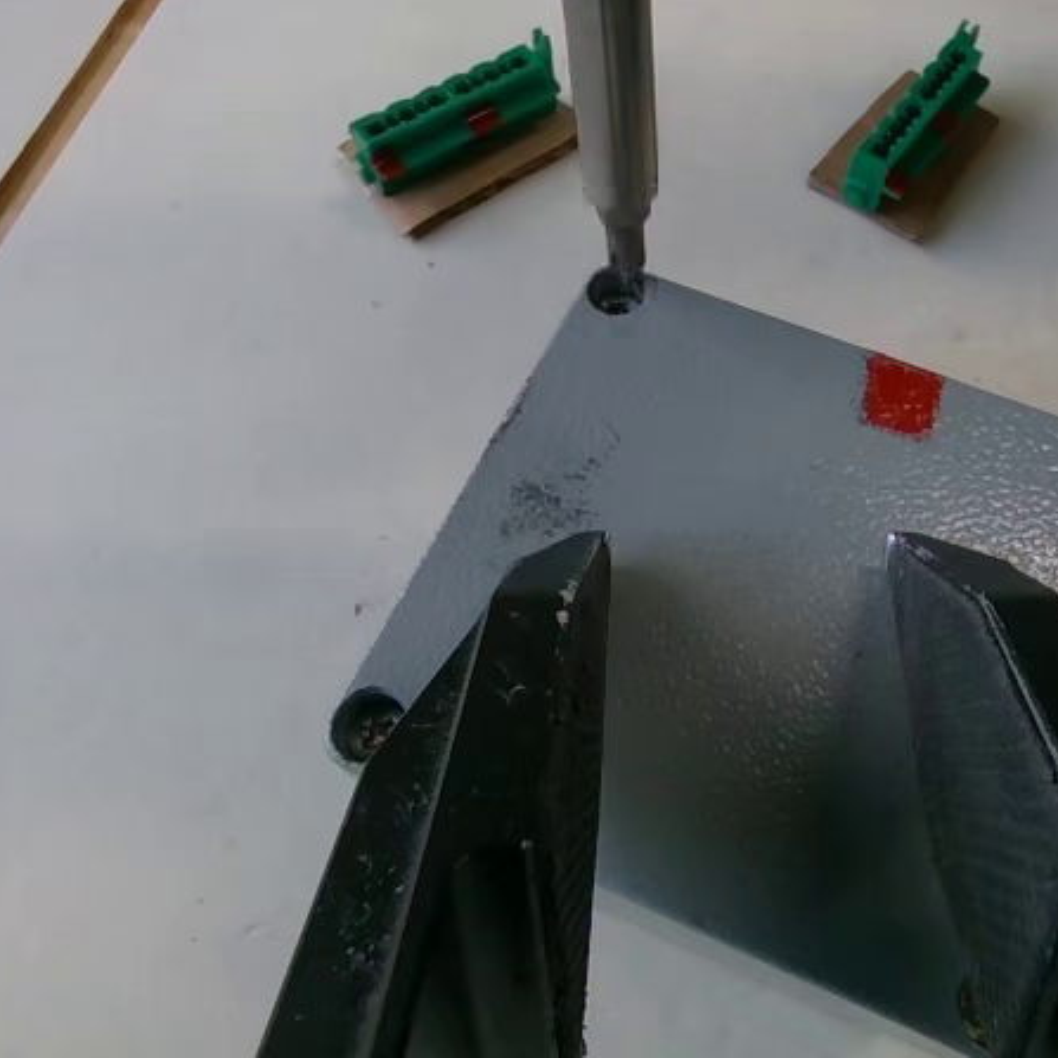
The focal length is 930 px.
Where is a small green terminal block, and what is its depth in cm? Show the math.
Position in the image: (424, 133)
Edge pixels: (358, 165), (552, 67)
Apparent size = √((552 - 358)² + (165 - 67)²) = 217 px
Real size ≈ 4.5 cm
Depth = focal length · real size / apparent size = 930 · 4.5 / 217 = 19.3 cm
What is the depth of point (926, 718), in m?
0.09
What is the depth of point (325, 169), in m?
0.20
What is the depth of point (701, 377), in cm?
11.2
